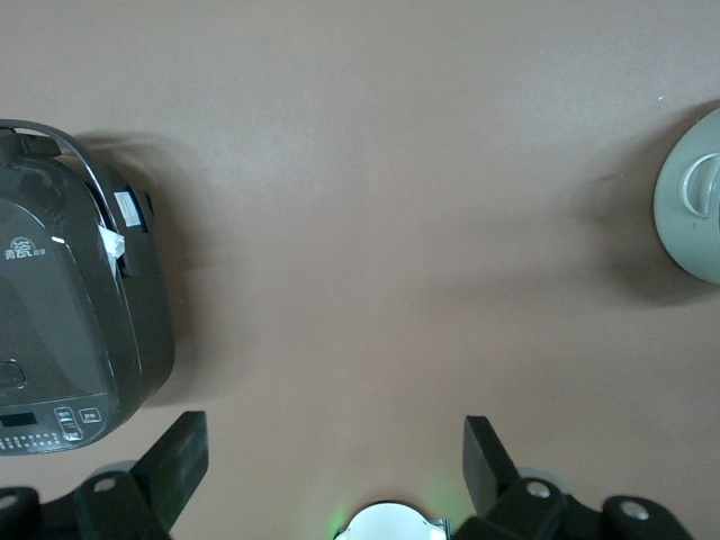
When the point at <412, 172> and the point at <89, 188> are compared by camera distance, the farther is the point at <412, 172>.
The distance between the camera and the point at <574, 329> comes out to 646 mm.
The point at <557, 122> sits 586 mm from the camera.
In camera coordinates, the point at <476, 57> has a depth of 572 mm.
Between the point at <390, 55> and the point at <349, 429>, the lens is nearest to the point at <390, 55>.
